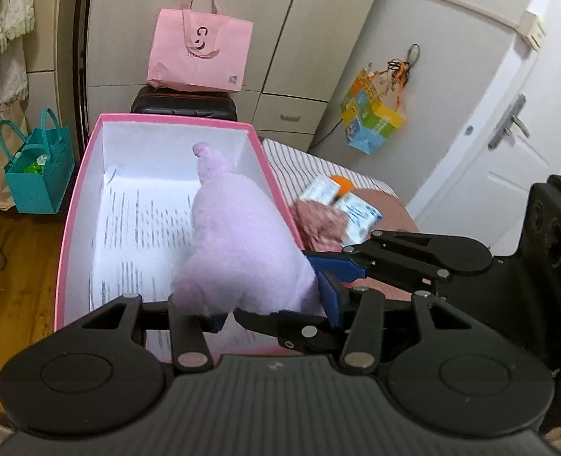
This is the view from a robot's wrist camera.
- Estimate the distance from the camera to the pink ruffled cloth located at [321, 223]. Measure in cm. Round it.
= 36
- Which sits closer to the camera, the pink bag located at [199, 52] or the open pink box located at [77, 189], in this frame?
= open pink box
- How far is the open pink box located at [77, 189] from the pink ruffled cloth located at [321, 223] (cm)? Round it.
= 28
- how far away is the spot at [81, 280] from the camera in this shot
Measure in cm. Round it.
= 21
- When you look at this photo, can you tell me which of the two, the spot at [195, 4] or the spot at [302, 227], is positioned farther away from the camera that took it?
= spot at [195, 4]
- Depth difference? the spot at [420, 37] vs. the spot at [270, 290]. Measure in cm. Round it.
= 61
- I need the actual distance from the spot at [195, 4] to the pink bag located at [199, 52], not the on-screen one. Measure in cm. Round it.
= 19
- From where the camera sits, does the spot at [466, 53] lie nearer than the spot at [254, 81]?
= Yep
